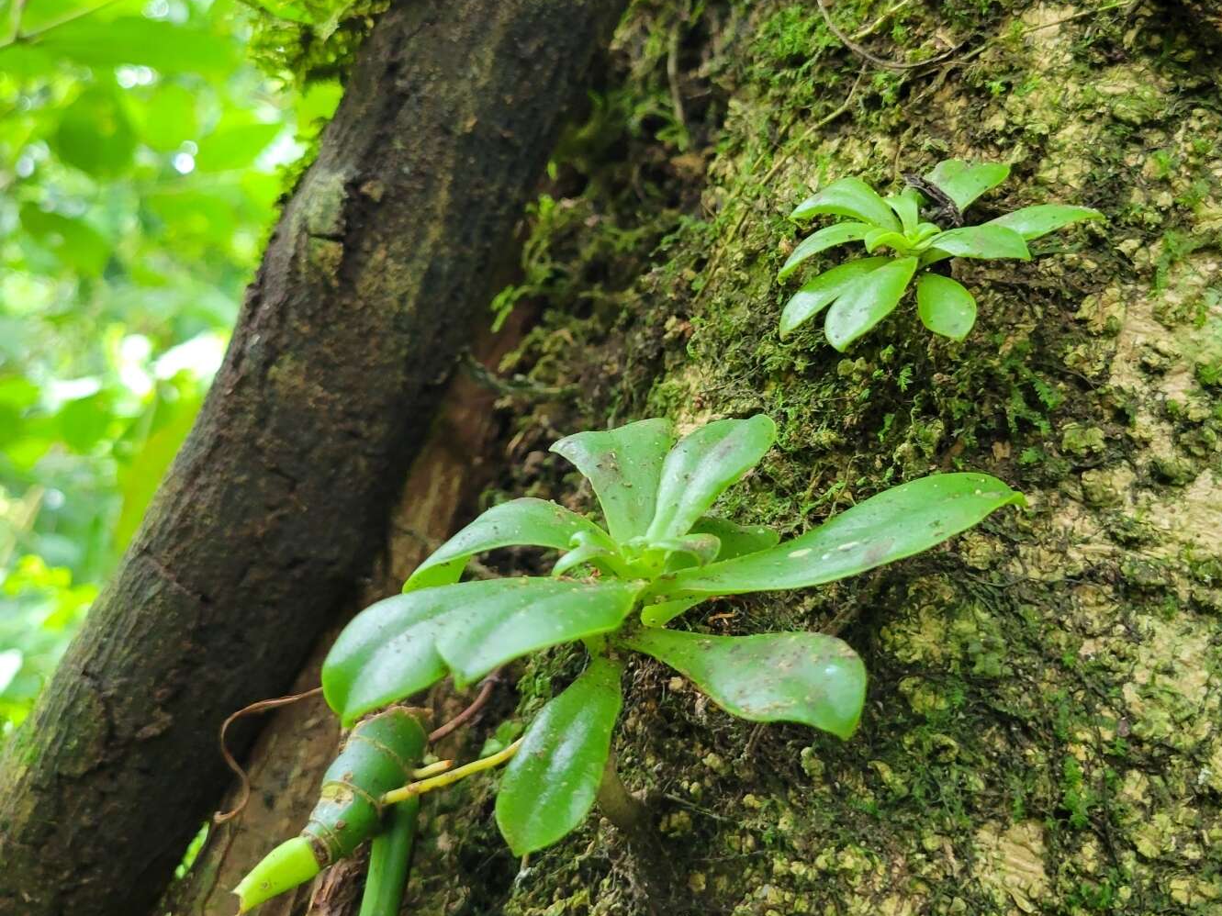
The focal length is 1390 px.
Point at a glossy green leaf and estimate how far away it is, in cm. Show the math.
Position in the image: (857, 540)
Opposite edges: (662, 596), (1008, 487)
Apparent span = sqrt((1008 - 662)^2 + (596 - 487)^2) = 363 px
Physical span: about 7.6 cm
Distance from the camera = focal length * physical span / apparent span = 1390 * 7.6 / 363 = 29.1 cm
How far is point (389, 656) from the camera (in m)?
0.274
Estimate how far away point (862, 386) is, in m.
0.365
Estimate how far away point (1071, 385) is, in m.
0.344
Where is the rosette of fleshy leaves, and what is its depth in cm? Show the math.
Position in the image: (640, 602)
Opposite edges: (324, 692), (1012, 489)
Apparent span = sqrt((1012 - 324)^2 + (692 - 489)^2) = 717 px
Physical span: about 15.1 cm
Distance from the camera = focal length * physical span / apparent span = 1390 * 15.1 / 717 = 29.3 cm
